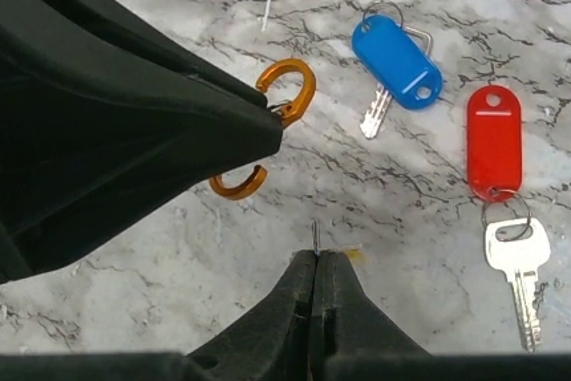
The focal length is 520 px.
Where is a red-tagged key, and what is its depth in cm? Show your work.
Location: (493, 106)
Edges: (494, 85), (494, 201)
Size in pixels = 201 - 85 = 116 px
True size ~ 4.8 cm
Distance = focal length * true size / size in pixels = 520 * 4.8 / 116 = 21.5 cm
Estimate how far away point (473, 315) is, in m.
0.211
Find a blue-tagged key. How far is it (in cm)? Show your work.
Location: (387, 51)
Edges: (361, 21), (432, 102)
Size in pixels = sqrt((432 - 361)**2 + (102 - 21)**2) = 108 px
True size ~ 4.8 cm
Distance = focal length * true size / size in pixels = 520 * 4.8 / 108 = 23.1 cm
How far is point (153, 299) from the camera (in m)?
0.246
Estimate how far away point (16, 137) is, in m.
0.107
